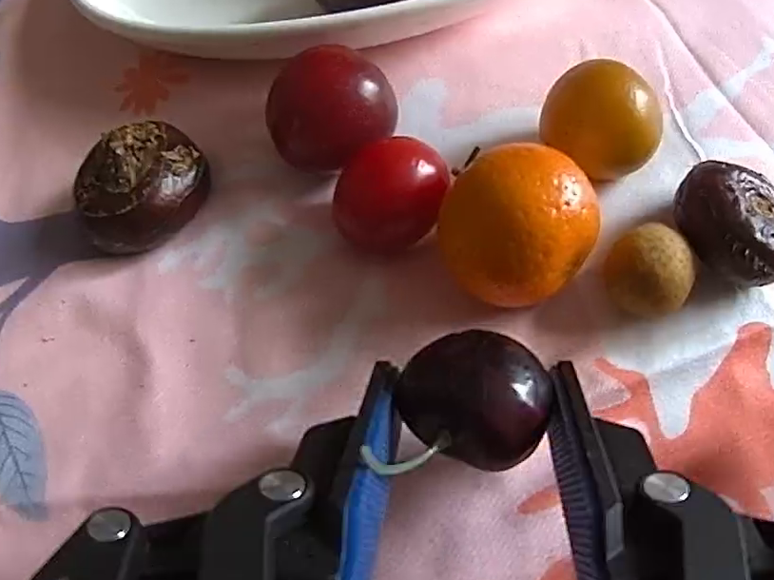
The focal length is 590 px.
To pan the camera from the dark cherry at (476,412) toward the dark red plum, which way should it not turn, left or right?
Right.
To make the yellow-orange round fruit at (602,117) bump the dark cherry at (476,412) by a sideways shove, should the shove go rightward or leftward, as the camera sees it?
Leftward.
Which direction should the dark cherry at (476,412) be pushed, away from the camera or toward the camera, so it ends up the same distance from the lens as the dark red plum?
Away from the camera.
Turn the photo upside down with a half-turn. Is the yellow-orange round fruit at (602,117) then to the left or right of the red cherry tomato at (391,193)?
Left.
First claim: the dark red plum is not nearer the camera than the dark cherry at (476,412). Second claim: the dark cherry at (476,412) is not nearer the camera than the dark red plum. Which is mistaken, the second claim or the first claim?
The second claim.
Suppose the image is a map with north at the bottom. Is the red cherry tomato at (391,193) north of the dark cherry at (476,412)?
No.
